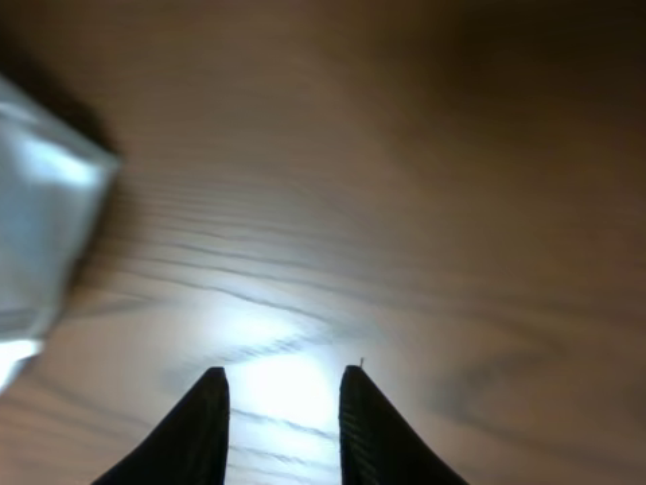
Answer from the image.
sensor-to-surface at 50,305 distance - 22.1 cm
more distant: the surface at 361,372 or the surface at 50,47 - the surface at 50,47
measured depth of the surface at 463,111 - 19.2 cm
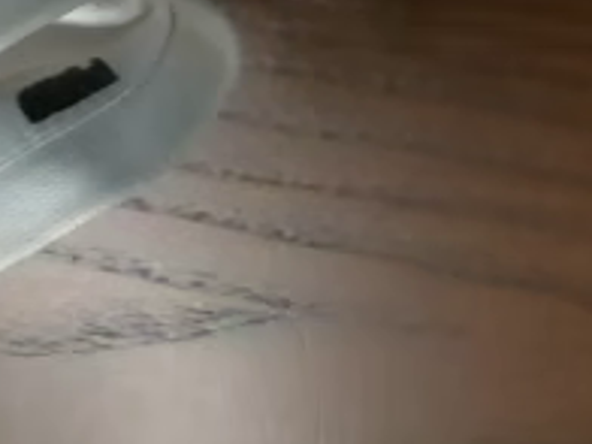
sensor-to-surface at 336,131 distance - 15.1 cm
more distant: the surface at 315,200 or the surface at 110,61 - the surface at 315,200
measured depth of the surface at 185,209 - 15.6 cm
